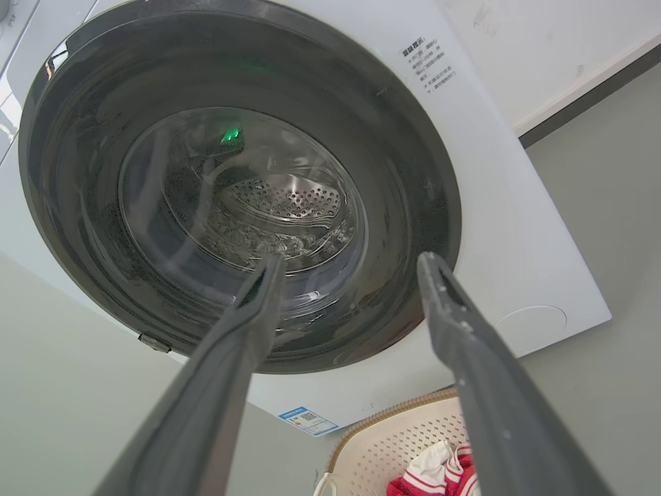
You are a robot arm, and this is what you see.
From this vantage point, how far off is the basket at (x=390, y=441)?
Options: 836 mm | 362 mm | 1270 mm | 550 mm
550 mm
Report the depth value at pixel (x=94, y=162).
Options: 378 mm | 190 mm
378 mm
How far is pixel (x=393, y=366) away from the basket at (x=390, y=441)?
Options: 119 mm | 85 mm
119 mm
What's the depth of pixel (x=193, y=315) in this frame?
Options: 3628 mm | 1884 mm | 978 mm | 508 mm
508 mm
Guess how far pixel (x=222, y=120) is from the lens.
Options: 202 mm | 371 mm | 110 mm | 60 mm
371 mm
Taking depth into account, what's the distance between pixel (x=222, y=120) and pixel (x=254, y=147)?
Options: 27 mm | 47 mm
47 mm
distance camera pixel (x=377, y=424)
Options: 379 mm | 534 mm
534 mm
